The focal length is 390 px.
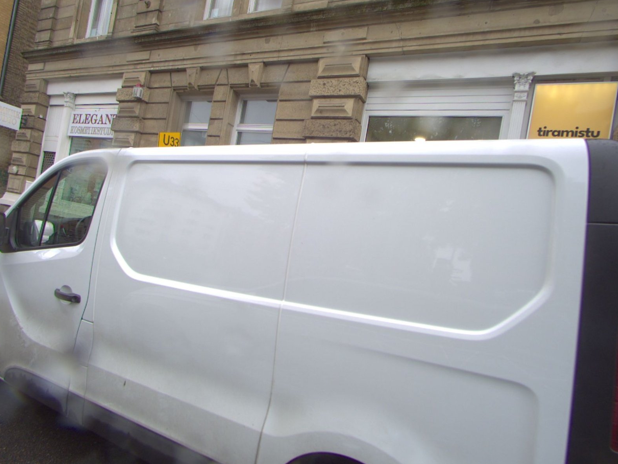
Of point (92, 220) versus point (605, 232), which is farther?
point (92, 220)

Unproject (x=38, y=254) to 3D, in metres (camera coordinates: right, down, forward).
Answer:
(-1.77, 0.14, 2.47)

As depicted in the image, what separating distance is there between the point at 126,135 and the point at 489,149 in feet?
30.7

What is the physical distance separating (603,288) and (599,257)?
4.9 inches

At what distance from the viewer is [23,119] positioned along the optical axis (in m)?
10.8

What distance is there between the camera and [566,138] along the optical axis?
121cm

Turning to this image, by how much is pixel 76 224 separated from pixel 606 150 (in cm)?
248

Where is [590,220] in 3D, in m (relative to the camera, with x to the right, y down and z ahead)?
(0.87, -0.03, 1.22)

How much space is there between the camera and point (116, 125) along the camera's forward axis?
29.8 ft

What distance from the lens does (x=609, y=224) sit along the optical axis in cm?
116

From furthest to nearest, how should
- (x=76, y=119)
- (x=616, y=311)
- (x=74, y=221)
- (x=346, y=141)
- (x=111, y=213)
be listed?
1. (x=76, y=119)
2. (x=74, y=221)
3. (x=111, y=213)
4. (x=346, y=141)
5. (x=616, y=311)

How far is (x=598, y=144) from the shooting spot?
1.21 meters

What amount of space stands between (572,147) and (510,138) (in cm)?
17

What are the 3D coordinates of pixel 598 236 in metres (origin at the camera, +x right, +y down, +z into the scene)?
(0.85, 0.01, 1.17)

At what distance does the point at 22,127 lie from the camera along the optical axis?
1090 cm

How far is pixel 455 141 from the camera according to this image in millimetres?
1275

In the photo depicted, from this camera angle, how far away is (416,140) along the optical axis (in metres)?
1.37

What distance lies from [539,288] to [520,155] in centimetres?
42

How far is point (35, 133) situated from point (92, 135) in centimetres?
245

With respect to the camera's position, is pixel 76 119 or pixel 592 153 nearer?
pixel 592 153

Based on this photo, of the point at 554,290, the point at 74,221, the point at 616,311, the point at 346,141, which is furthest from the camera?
the point at 74,221

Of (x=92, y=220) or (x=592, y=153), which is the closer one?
(x=592, y=153)

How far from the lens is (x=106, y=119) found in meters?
9.70
